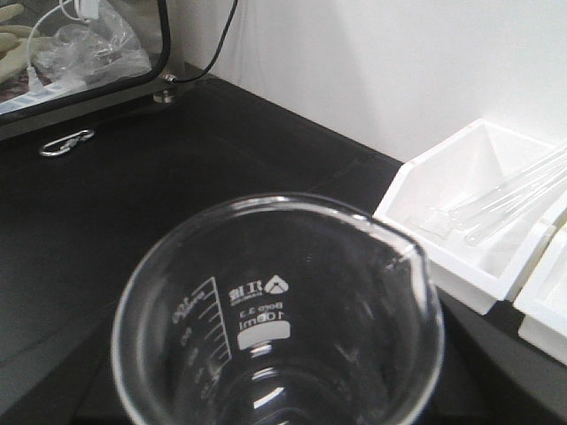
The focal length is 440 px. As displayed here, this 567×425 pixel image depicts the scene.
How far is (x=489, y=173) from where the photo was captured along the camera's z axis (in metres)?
0.597

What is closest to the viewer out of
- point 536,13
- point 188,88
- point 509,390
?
point 509,390

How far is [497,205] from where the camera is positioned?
1.928ft

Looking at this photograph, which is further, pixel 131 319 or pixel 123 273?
pixel 123 273

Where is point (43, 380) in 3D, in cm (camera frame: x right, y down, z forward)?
(-4.4, 3.4, 8.1)

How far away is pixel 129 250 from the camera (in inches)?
21.62

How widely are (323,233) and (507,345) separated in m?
0.045

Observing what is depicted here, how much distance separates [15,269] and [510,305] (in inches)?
22.04

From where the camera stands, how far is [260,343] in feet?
0.382

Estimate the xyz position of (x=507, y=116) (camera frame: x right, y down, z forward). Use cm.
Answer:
(29.0, -10.5, 57.2)

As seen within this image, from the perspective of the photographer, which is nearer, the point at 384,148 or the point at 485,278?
the point at 485,278

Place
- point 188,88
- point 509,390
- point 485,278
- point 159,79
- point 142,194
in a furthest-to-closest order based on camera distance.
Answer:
point 188,88 → point 159,79 → point 142,194 → point 485,278 → point 509,390

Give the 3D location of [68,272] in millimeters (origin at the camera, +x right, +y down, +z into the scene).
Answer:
(-251, 88, 519)

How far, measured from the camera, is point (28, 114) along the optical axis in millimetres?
694

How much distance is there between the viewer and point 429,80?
0.631 meters

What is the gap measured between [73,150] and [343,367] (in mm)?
740

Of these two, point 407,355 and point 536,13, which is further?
point 536,13

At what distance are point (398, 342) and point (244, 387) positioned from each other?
1.73 inches

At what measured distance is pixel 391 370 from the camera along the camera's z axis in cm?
9.3

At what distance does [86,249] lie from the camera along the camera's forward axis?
550mm

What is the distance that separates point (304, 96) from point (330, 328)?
750mm

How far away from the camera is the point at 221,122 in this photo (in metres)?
0.819

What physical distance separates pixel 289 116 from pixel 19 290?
21.07 inches
